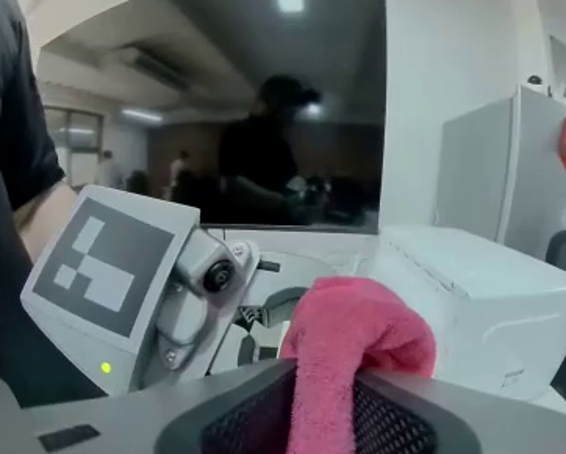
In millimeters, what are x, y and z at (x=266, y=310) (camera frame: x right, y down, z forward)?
(-10, 47, 129)

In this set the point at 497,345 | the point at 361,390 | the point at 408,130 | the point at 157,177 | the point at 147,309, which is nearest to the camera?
the point at 361,390

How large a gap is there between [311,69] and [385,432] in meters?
0.642

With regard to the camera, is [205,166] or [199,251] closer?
[199,251]

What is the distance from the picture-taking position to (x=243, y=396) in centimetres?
6.7

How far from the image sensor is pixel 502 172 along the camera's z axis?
0.590 m

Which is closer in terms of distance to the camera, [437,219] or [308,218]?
[308,218]

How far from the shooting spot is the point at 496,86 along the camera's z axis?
90.8cm

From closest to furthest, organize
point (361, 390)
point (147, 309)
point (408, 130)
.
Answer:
point (361, 390) → point (147, 309) → point (408, 130)

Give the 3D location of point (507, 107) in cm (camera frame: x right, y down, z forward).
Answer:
(73.7, -43.6, 54.4)

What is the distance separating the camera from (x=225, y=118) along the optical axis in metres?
0.573

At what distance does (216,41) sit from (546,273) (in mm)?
891

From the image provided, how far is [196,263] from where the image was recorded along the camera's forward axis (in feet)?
0.356

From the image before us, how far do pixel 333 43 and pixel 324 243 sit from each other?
0.880 meters

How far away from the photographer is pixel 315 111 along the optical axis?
20.97 inches

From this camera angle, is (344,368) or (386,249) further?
(386,249)

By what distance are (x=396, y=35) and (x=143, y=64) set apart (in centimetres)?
116.9

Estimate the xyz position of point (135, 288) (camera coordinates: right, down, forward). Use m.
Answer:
(-0.068, 0.026, 0.099)

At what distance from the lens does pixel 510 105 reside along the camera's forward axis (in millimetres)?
528

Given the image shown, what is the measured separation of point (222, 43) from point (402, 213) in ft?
3.482

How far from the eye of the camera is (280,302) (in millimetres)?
135

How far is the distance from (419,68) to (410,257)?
116.2 centimetres

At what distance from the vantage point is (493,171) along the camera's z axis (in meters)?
0.640
